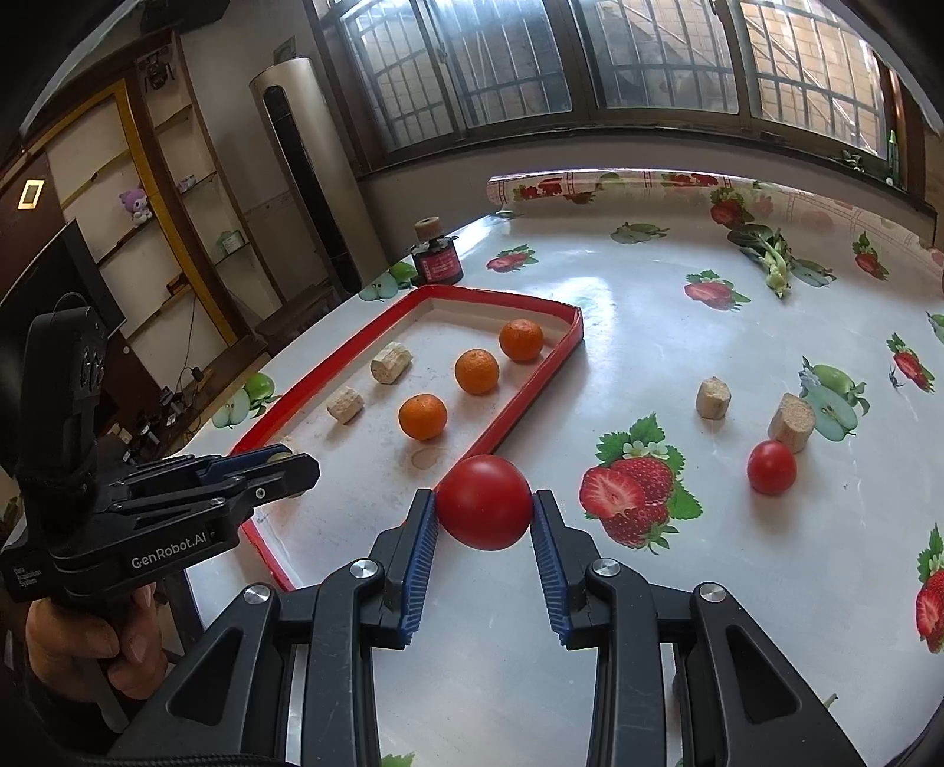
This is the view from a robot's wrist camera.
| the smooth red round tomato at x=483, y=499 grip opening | 1.3 inches |
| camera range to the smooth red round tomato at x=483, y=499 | 4.3 inches |
